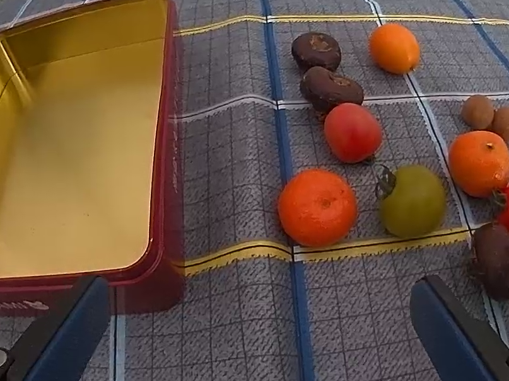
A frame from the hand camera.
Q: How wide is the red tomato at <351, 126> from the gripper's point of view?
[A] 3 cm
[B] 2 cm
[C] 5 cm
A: [A]
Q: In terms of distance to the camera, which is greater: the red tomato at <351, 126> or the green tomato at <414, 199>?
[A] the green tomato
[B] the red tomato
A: [B]
